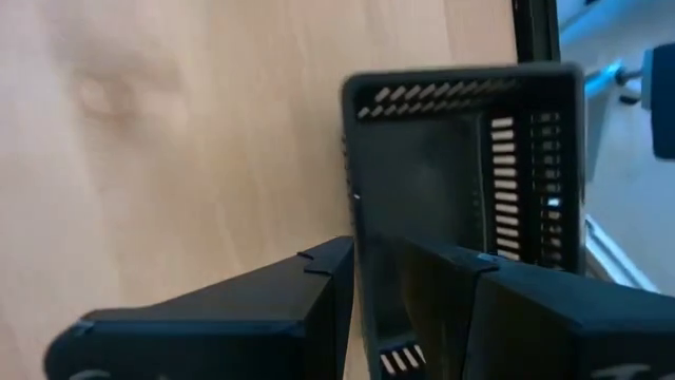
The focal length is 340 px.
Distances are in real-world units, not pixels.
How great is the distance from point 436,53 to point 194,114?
5.68 inches

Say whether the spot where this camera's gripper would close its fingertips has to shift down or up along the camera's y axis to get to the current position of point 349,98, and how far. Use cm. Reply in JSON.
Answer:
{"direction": "up", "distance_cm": 6.0}

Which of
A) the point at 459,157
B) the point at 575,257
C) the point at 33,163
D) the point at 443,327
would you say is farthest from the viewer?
the point at 459,157

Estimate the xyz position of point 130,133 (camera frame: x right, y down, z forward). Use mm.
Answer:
(-98, -27, 158)

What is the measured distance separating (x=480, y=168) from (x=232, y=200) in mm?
154

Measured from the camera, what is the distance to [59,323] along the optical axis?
15.6 cm

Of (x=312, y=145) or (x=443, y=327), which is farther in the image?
(x=312, y=145)

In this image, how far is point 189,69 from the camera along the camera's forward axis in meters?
0.16

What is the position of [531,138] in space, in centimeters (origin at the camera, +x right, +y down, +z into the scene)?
(10.8, -3.0, 19.2)

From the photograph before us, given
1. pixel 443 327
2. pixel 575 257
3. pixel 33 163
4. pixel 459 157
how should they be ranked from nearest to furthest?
1. pixel 443 327
2. pixel 33 163
3. pixel 575 257
4. pixel 459 157

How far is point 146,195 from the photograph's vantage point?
162 mm

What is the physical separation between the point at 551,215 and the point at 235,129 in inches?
6.86

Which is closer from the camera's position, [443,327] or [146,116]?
[443,327]

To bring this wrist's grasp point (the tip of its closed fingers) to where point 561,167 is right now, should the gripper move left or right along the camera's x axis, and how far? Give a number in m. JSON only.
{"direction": "right", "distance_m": 0.106}

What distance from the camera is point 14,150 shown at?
143 millimetres

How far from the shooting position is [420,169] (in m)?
0.21

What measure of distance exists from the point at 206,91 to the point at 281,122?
39mm

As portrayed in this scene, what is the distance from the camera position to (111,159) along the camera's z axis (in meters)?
0.16

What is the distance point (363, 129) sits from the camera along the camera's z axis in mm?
194

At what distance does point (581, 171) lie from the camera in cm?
17.0

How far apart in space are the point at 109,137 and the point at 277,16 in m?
0.10

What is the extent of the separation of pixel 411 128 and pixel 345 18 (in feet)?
0.23

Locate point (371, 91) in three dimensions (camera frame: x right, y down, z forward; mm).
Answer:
(14, -46, 156)

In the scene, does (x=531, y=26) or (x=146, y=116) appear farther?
(x=531, y=26)

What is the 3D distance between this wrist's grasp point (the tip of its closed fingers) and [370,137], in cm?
10.0

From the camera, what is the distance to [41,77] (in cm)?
14.4

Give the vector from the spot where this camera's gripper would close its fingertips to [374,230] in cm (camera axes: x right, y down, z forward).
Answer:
(1.0, 0.4, 9.3)
